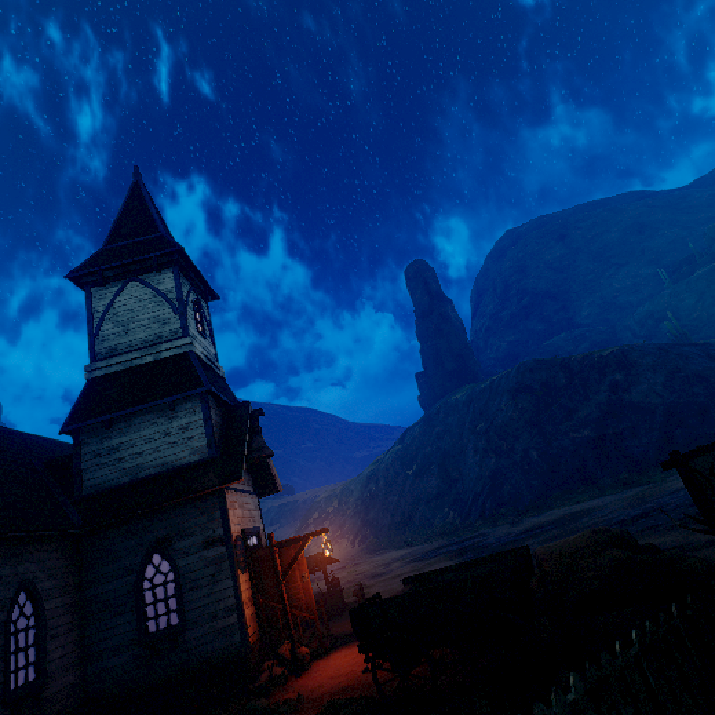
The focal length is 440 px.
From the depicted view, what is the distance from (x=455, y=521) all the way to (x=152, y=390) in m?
32.4

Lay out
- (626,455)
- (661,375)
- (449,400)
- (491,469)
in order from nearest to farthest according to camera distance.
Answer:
(626,455)
(661,375)
(491,469)
(449,400)

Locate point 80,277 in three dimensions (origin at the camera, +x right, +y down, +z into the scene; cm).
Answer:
(-981, -288, 1591)

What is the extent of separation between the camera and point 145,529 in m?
12.8

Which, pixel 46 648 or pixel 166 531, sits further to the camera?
pixel 166 531

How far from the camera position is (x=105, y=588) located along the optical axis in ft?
40.5

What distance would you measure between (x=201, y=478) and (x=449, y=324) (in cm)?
6639

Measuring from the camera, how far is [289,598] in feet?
43.4

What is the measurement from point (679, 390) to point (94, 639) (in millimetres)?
36145

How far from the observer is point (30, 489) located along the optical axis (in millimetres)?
12916

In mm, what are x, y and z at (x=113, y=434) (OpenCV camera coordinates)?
(-7323, 2276, 13767)

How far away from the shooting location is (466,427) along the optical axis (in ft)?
164

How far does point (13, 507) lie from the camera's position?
1110 cm

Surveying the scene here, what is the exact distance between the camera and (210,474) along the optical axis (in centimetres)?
1271

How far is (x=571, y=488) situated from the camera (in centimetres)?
3130

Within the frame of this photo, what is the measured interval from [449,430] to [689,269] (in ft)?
159

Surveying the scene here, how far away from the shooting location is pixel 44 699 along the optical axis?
10421mm

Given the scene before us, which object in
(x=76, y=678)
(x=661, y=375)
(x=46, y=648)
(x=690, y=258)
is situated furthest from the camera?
(x=690, y=258)

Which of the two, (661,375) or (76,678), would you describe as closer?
(76,678)

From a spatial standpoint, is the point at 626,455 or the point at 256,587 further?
the point at 626,455

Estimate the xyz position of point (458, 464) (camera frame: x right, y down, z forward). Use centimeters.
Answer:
(1075, 1130, 4734)

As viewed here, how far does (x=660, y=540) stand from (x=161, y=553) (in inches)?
533

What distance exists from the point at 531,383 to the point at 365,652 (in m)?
40.3
